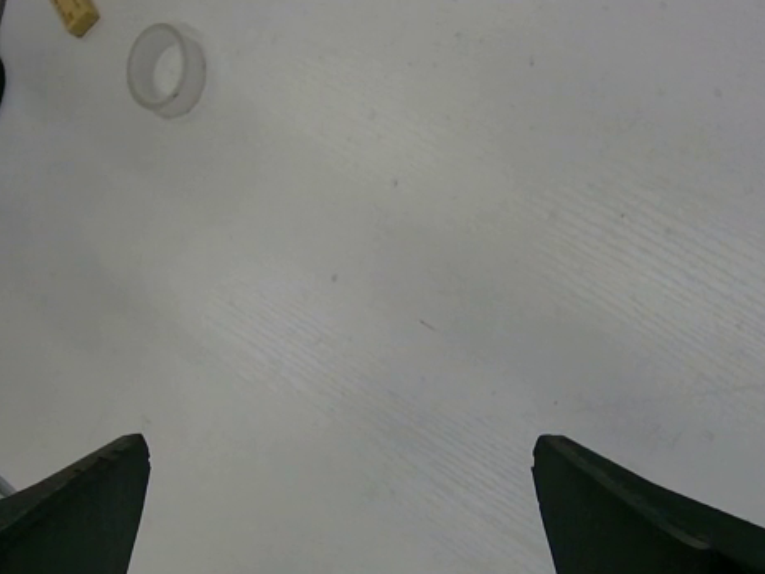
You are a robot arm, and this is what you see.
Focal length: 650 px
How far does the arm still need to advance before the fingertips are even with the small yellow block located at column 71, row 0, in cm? approx. 38.3 centimetres
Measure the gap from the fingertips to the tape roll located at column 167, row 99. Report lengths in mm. approx. 333 millimetres
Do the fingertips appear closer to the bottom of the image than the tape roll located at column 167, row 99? yes
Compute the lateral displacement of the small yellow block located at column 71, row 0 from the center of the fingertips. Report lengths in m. left: 0.179 metres
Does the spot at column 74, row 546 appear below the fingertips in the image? yes
